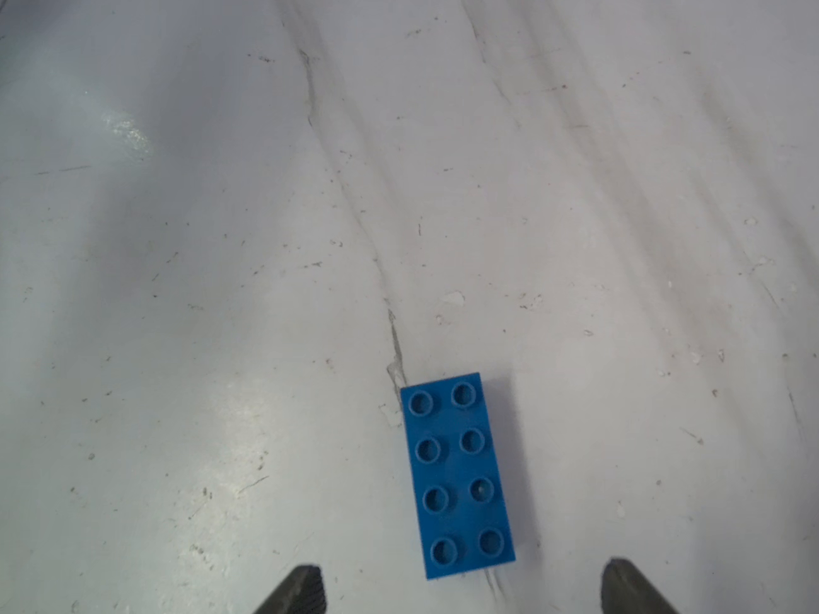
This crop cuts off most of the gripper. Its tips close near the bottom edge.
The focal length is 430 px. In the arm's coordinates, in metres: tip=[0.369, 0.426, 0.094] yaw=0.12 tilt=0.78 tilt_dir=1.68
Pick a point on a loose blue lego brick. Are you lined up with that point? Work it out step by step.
Loose blue lego brick: at (459, 477)
Going straight down, the gripper lands at: (455, 553)
Error right in the image ≈ 0.001 m
Error up in the image ≈ 0.023 m
Image right, in the arm's axes = (cos(yaw), sin(yaw)) = (cos(0.12), sin(0.12)) = (0.993, 0.120)
Image up, in the arm's axes = (-sin(yaw), cos(yaw)) = (-0.120, 0.993)
Move = error right × image right + error up × image up = 0.001 × (0.993, 0.120) + 0.023 × (-0.120, 0.993) = (-0.002, 0.023) m
Goal = tip + move = (0.369, 0.426) + (-0.002, 0.023) = (0.367, 0.449) m
Distance to move = √((-0.002)² + 0.023²) = 0.023 m
Lined up (within 0.02 m)? 0.023 ≥ 0.02, so no
